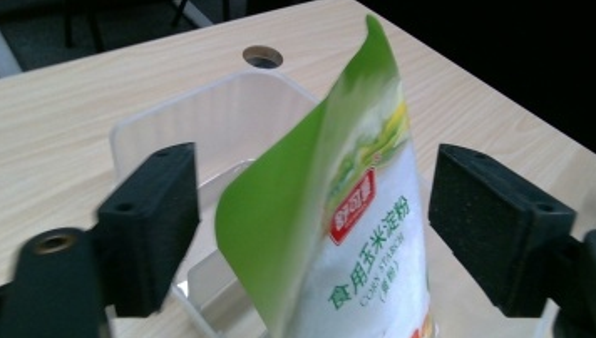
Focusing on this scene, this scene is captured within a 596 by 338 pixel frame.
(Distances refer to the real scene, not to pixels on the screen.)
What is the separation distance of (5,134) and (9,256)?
118mm

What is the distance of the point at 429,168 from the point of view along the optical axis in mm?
374

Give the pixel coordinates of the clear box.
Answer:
[213, 117]

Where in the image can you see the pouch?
(355, 243)

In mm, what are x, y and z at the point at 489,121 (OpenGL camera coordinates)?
(238, 59, -454)

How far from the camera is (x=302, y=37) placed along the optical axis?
0.49 m

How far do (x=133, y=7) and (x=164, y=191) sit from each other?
1880mm

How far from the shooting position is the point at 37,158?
0.945 feet

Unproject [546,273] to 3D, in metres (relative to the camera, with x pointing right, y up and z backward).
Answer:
(0.051, -0.022, -0.075)

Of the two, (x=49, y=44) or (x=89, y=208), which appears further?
(x=49, y=44)

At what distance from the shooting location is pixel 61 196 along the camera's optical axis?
271 mm

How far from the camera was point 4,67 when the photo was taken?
1195 mm

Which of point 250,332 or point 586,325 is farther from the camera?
point 250,332

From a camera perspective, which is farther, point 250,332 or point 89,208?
point 89,208

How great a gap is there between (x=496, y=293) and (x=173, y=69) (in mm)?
388

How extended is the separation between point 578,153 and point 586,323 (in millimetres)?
485

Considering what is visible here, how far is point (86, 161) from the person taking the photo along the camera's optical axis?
29.5 cm

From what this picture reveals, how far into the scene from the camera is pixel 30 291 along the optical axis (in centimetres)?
5.5

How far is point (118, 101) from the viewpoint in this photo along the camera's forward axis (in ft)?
1.14
